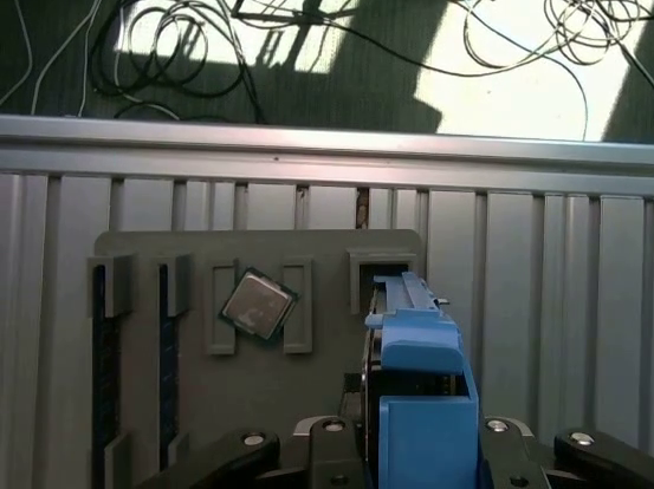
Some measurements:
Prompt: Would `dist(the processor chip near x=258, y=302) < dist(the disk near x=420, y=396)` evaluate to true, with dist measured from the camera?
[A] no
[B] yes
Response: A

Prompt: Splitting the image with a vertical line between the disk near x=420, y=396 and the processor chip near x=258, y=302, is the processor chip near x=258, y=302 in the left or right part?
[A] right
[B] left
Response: B

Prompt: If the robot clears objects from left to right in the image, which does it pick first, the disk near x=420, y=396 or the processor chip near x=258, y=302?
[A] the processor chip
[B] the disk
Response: A

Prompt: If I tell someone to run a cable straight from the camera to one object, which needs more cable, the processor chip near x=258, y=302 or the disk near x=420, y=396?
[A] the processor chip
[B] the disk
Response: A

